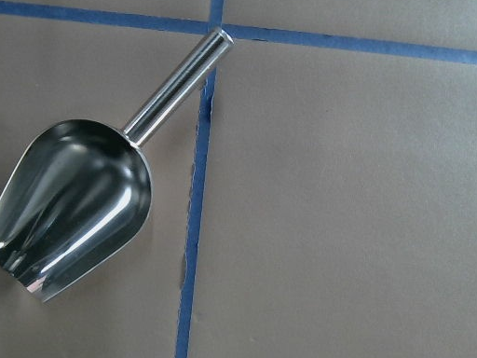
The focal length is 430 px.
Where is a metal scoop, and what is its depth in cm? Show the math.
Location: (75, 199)
Opposite edges: (10, 273), (221, 29)
Span in pixels = sqrt((221 - 10)^2 + (273 - 29)^2) = 323 px
True span: about 23.2 cm
Depth = focal length * true span / span in pixels = 430 * 23.2 / 323 = 30.9 cm
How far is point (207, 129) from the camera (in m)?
0.34
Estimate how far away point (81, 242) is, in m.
0.32
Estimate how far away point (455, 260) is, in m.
0.35
